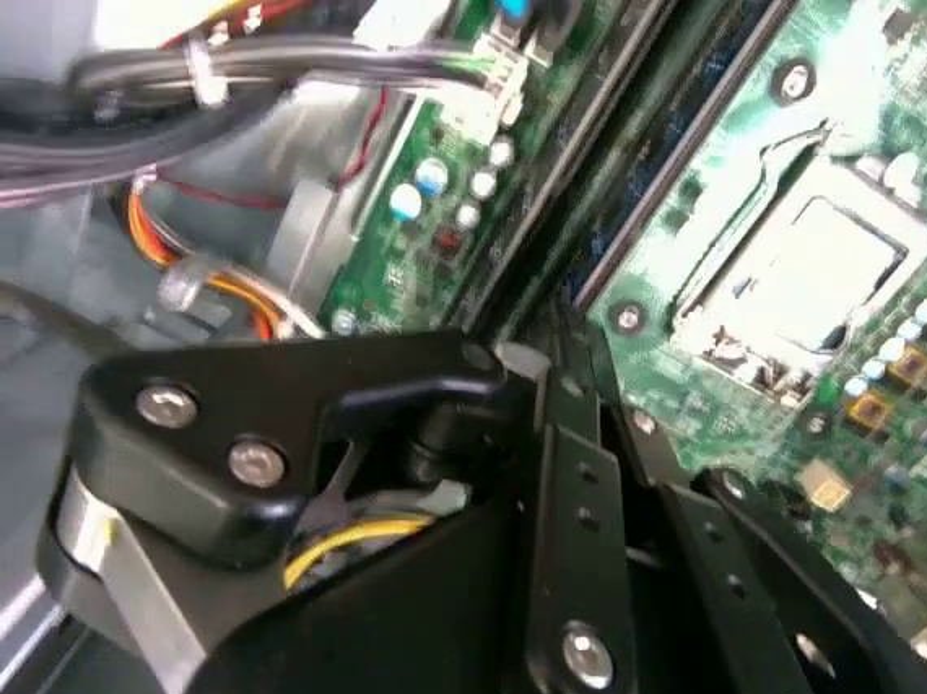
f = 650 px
(1) distance camera the square silver processor
Solution: about 7.0 in
(2) How long is the square silver processor from one end to the other?
Solution: about 2.6 in
(3) Roughly how far is the square silver processor at column 836, row 244 from the green motherboard at column 818, row 307 in the actual scene?
Solution: about 0.7 in
(4) Depth estimate for the green motherboard at column 818, row 307, please.
Solution: about 7.4 in
